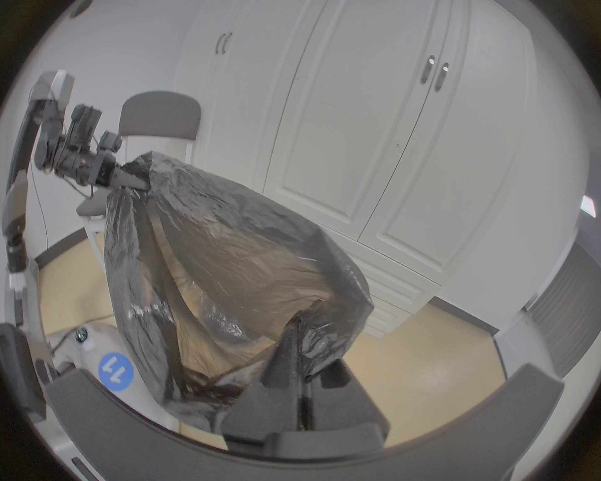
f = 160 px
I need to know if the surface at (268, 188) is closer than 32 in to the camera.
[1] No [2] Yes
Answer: 2
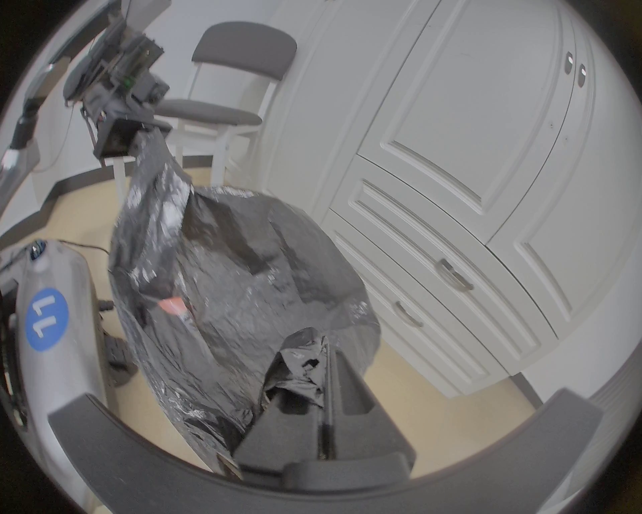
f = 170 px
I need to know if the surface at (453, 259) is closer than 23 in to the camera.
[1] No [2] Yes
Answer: 2
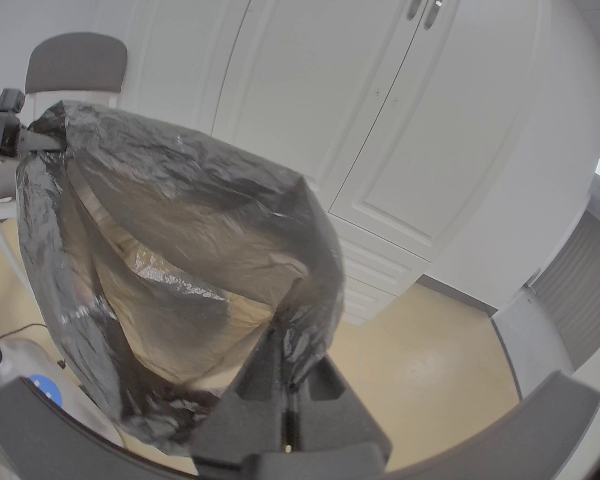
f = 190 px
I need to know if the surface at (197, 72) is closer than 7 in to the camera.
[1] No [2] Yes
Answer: 1
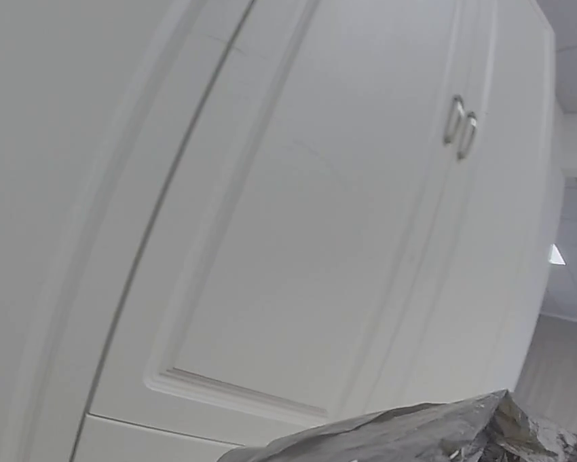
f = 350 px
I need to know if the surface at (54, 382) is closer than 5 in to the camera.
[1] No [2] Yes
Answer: 1
